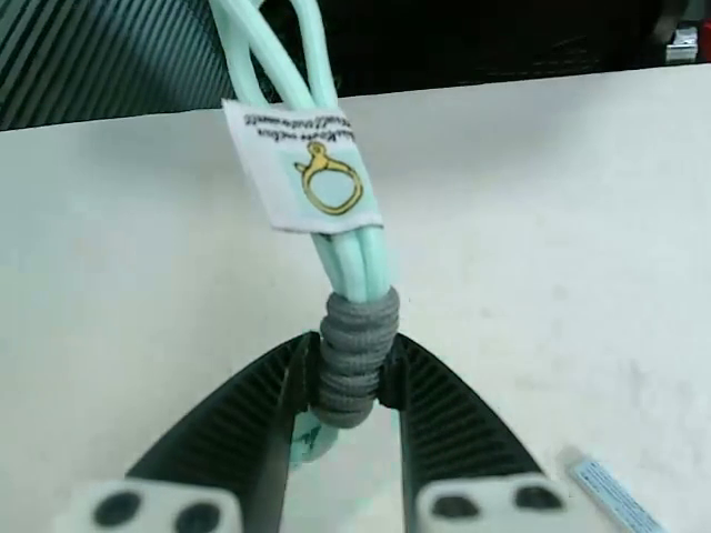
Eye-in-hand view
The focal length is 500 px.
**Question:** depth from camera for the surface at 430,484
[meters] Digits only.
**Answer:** 0.083

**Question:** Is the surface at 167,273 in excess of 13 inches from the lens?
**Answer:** Yep

